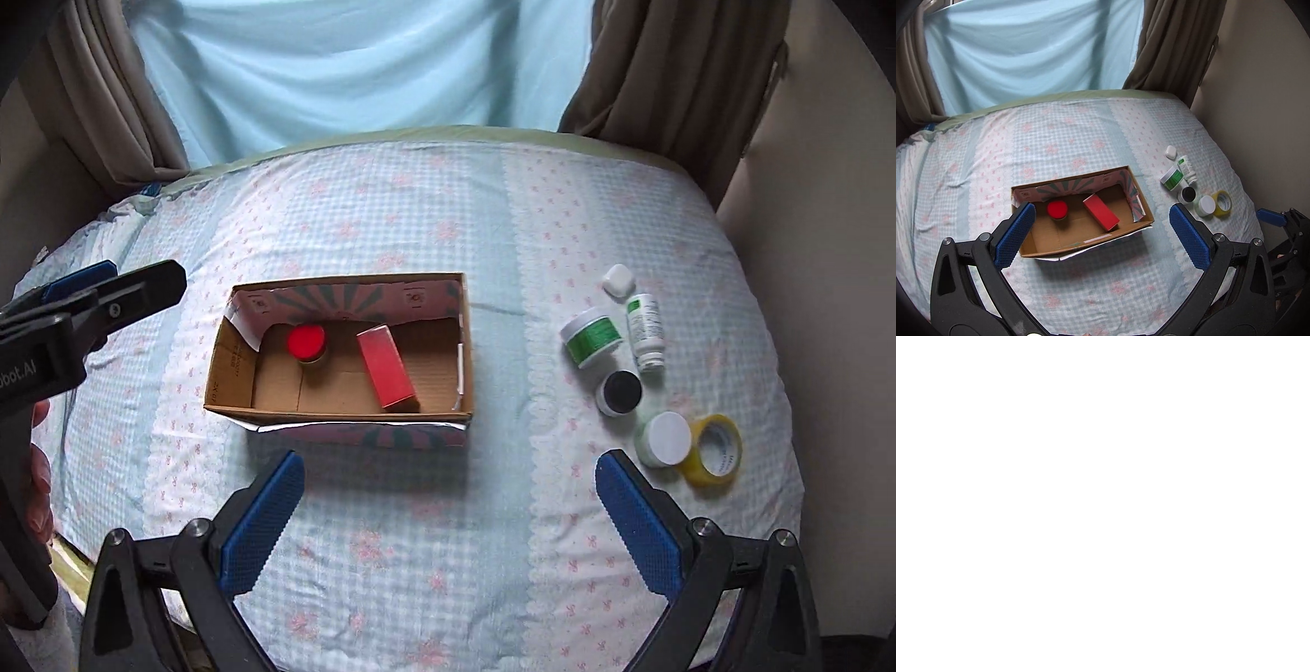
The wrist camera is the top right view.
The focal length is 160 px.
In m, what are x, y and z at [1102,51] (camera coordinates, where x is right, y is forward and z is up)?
(-0.006, 0.794, 0.637)

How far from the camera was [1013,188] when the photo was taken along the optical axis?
34.0cm

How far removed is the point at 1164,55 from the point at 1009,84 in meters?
0.899

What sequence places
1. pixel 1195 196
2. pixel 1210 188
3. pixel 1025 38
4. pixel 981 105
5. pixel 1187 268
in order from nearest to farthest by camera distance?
1. pixel 1187 268
2. pixel 1195 196
3. pixel 1210 188
4. pixel 1025 38
5. pixel 981 105

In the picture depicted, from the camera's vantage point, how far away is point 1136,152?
0.577m

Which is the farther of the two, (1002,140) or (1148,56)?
(1148,56)

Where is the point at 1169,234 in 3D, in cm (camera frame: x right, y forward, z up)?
(20.3, 41.8, -23.0)

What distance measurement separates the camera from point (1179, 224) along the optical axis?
9.1 cm

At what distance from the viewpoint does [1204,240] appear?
6.3 cm

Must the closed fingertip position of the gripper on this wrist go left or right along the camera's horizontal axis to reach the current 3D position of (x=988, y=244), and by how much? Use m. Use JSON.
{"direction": "left", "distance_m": 0.060}

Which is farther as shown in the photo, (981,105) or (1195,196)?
(981,105)

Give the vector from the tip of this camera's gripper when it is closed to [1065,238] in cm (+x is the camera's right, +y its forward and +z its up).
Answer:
(-10.1, 24.9, -17.7)

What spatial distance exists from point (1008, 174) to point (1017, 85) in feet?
2.094

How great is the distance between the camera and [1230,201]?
450 mm

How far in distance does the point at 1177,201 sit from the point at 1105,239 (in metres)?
0.306

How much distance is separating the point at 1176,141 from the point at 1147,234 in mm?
416

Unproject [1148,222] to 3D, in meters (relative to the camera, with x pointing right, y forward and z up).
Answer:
(0.106, 0.339, -0.149)

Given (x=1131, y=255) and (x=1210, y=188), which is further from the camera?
(x=1210, y=188)

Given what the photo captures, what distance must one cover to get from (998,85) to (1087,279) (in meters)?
1.051

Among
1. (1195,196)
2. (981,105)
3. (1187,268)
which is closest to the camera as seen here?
(1187,268)

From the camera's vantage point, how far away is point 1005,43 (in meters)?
0.559

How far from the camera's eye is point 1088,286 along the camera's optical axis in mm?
308

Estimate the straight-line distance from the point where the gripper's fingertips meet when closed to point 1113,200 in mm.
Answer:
344

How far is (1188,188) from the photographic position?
0.467m

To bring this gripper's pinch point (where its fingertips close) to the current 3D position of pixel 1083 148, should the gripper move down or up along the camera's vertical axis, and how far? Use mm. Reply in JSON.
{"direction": "up", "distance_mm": 71}

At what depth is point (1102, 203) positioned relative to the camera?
1.353ft

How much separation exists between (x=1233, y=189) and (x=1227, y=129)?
0.408 metres
